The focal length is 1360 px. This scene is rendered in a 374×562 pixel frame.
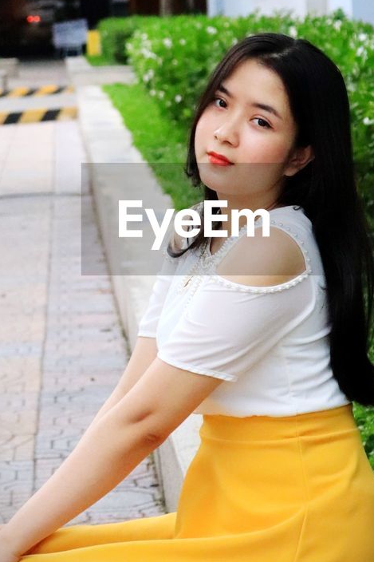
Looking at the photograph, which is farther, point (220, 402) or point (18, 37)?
point (18, 37)

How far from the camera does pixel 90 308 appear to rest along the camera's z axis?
303 inches

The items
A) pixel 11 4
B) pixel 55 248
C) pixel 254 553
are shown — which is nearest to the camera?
pixel 254 553

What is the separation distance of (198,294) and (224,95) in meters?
0.41

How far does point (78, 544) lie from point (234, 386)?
418 millimetres

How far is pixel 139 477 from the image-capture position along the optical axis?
4943 mm

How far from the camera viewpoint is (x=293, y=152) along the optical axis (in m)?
2.54

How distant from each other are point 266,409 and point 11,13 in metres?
40.3

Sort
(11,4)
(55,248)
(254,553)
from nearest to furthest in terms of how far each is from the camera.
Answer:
(254,553) → (55,248) → (11,4)

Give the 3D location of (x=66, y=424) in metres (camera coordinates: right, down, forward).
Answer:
(-0.49, 0.58, 5.53)

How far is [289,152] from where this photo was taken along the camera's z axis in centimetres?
253

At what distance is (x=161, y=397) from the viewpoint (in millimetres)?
2412

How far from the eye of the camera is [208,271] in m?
2.56

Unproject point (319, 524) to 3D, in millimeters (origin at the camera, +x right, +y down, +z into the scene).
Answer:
(229, 420, 2370)

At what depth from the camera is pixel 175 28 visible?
15.5m

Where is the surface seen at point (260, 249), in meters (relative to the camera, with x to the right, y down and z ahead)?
(0.13, -0.06, 2.44)

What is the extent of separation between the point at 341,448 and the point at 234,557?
11.0 inches

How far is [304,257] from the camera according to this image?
2484 millimetres

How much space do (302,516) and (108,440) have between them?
0.37m

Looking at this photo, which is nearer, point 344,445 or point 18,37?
point 344,445

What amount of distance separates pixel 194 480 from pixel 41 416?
319 cm

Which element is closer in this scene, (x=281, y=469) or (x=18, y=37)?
(x=281, y=469)

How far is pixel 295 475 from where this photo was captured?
2401 millimetres
